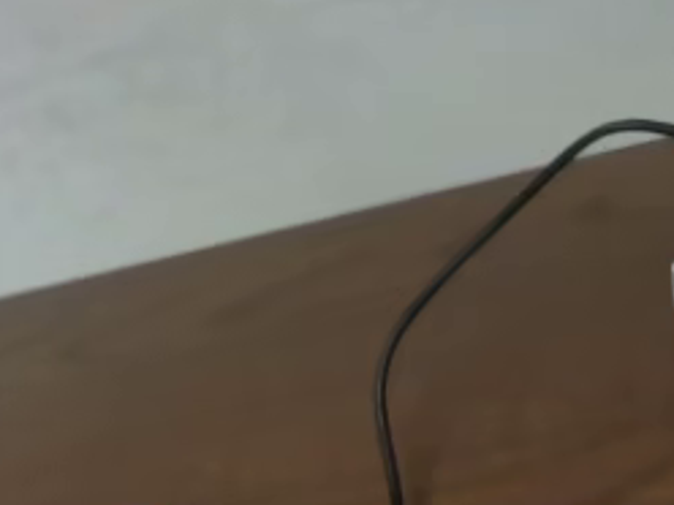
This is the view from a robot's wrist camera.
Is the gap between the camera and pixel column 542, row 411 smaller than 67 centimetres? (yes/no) Yes.
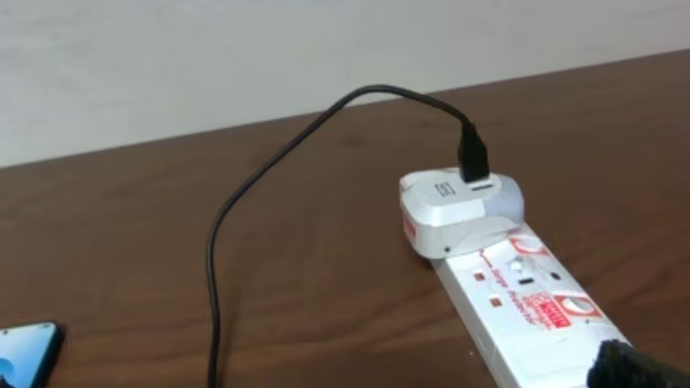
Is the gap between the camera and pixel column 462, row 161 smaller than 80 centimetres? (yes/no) Yes.
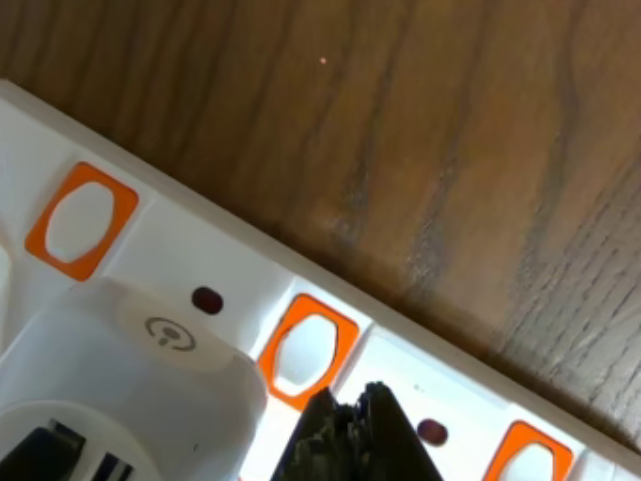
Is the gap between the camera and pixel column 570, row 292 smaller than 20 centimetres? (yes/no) Yes.
